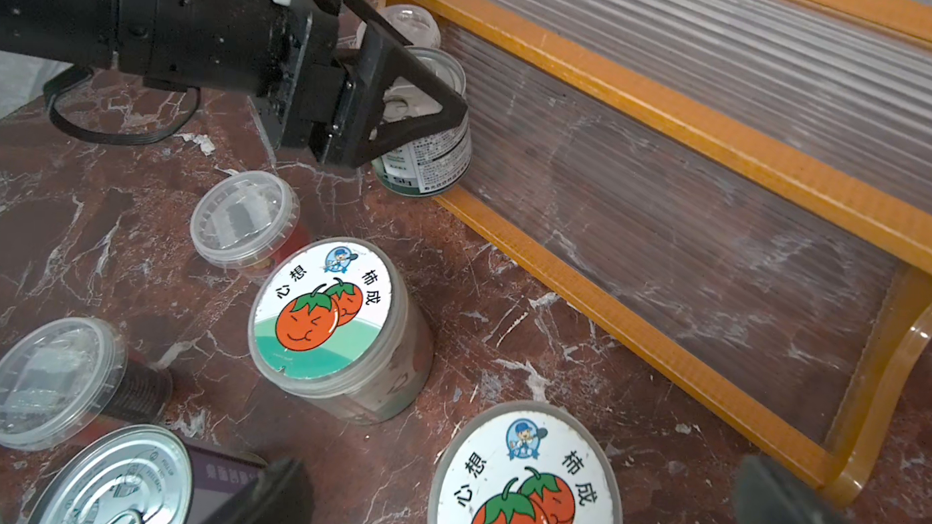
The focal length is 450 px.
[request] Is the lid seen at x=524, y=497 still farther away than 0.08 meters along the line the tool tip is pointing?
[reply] no
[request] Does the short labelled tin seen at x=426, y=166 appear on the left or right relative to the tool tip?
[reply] Left.
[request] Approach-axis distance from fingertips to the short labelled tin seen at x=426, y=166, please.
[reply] About 0.22 meters.
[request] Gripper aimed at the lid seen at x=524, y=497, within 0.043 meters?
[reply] no
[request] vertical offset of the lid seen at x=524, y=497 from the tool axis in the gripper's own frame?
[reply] Down 0.10 meters.
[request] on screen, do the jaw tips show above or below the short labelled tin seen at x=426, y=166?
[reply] Below.
